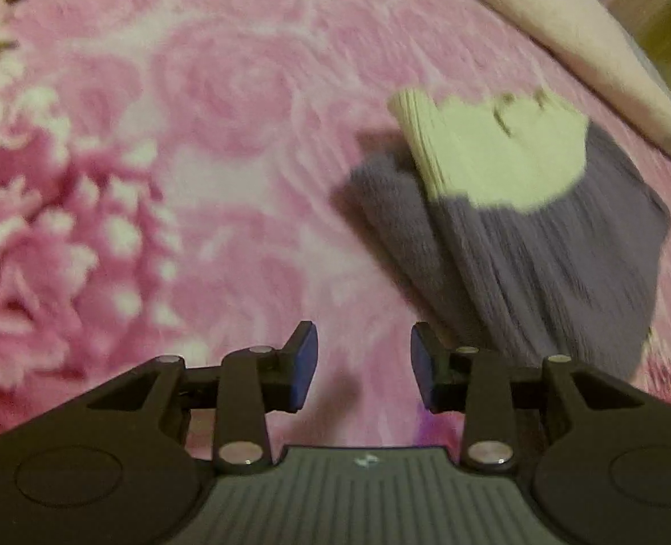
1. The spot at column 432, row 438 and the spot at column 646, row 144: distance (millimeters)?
roughly 1061 millimeters
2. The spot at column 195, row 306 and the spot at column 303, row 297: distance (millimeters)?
roughly 51 millimeters
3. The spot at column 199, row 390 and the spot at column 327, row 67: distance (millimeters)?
roughly 263 millimeters
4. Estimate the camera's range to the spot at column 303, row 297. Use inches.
roughly 7.7 inches
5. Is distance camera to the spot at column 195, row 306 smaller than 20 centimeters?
yes
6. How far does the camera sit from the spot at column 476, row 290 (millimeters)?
roughly 200 millimeters
